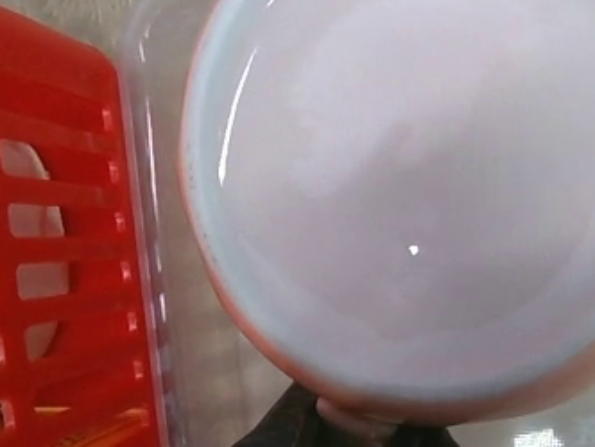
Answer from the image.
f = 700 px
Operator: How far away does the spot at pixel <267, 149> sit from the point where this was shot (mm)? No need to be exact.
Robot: 103
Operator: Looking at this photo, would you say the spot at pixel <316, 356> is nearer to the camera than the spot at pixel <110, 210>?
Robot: Yes
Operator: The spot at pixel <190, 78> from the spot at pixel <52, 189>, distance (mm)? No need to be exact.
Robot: 85
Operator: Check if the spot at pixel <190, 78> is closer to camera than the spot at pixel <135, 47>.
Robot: Yes
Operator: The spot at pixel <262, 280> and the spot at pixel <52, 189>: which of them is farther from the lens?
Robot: spot at pixel <52, 189>
